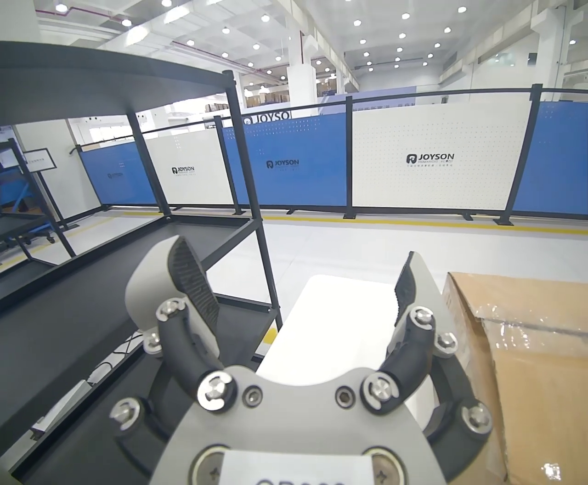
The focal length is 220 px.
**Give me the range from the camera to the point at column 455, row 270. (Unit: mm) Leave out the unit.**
1490

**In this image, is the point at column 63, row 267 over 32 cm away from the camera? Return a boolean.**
True

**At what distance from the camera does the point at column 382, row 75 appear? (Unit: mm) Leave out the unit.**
4403

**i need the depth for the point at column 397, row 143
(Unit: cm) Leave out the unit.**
196.6

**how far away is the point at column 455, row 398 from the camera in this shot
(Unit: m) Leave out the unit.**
0.065

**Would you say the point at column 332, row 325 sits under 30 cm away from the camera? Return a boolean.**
False

